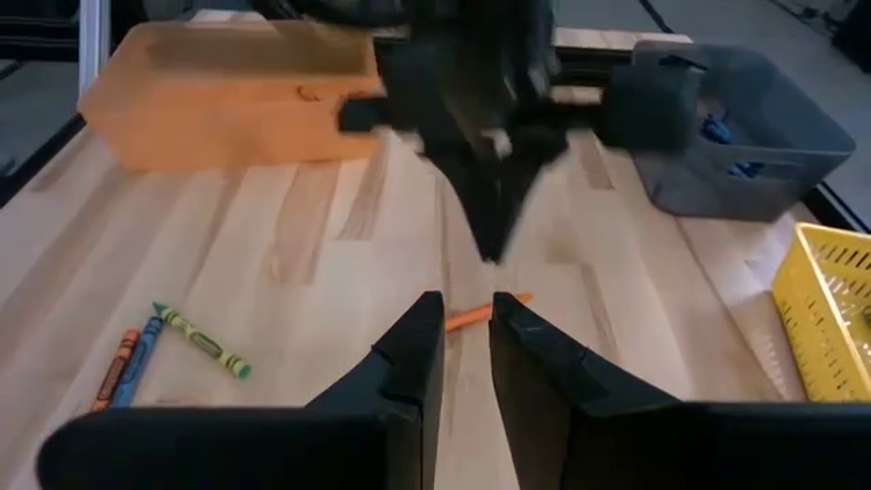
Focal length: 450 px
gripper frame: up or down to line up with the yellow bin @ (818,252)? To aim directly at the yellow bin @ (818,252), the end effector must shift, in its own frame, down.
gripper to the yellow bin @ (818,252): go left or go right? The yellow bin @ (818,252)? right.
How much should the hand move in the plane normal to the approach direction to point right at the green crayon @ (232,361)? To line the gripper up with the green crayon @ (232,361) in its own frame, it should move 0.138 m to the left and 0.114 m down.
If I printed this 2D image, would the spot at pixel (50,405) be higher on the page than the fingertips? No.
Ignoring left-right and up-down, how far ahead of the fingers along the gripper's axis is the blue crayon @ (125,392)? Roughly 0.118 m.
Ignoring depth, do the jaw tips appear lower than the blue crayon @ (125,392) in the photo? No.
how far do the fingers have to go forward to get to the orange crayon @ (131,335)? Approximately 0.153 m.
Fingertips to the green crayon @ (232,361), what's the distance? 0.227 m away.
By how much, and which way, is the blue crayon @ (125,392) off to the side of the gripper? Approximately 0.194 m to the left.
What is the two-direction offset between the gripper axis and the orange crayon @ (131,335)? The offset is 0.209 m to the left and 0.103 m down.
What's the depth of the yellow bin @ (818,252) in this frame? Approximately 0.323 m.
